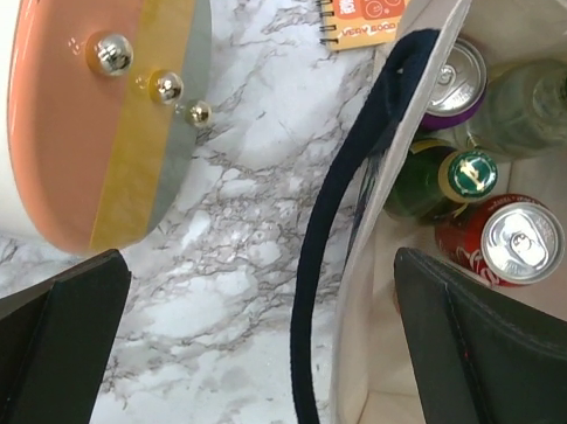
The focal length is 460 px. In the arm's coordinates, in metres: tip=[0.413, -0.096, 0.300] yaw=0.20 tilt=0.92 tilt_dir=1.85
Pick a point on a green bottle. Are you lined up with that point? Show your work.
Green bottle: at (537, 108)
Where the gripper would land if it went straight down: (301, 235)
Error right in the image ≈ 0.154 m
Error up in the image ≈ 0.082 m
Image right, in the arm's axes = (cos(yaw), sin(yaw)) = (cos(0.20), sin(0.20)) = (0.980, 0.199)
Image up, in the arm's axes = (-sin(yaw), cos(yaw)) = (-0.199, 0.980)
Move = error right · image right + error up · image up = 0.154 · (0.980, 0.199) + 0.082 · (-0.199, 0.980) = (0.135, 0.111) m
Goal = tip + move = (0.413, -0.096) + (0.135, 0.111) = (0.548, 0.015) m
Length of the move = √(0.135² + 0.111²) = 0.175 m
Lined up (within 0.02 m)? 0.175 ≥ 0.02, so no
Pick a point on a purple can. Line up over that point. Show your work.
Purple can: at (461, 83)
Where the gripper would land if it went straight down: (301, 235)
Error right in the image ≈ 0.114 m
Error up in the image ≈ 0.104 m
Image right, in the arm's axes = (cos(yaw), sin(yaw)) = (cos(0.20), sin(0.20)) = (0.980, 0.199)
Image up, in the arm's axes = (-sin(yaw), cos(yaw)) = (-0.199, 0.980)
Move = error right · image right + error up · image up = 0.114 · (0.980, 0.199) + 0.104 · (-0.199, 0.980) = (0.091, 0.125) m
Goal = tip + move = (0.413, -0.096) + (0.091, 0.125) = (0.504, 0.029) m
Length of the move = √(0.091² + 0.125²) = 0.155 m
Lined up already (within 0.02 m)? 0.155 ≥ 0.02, so no
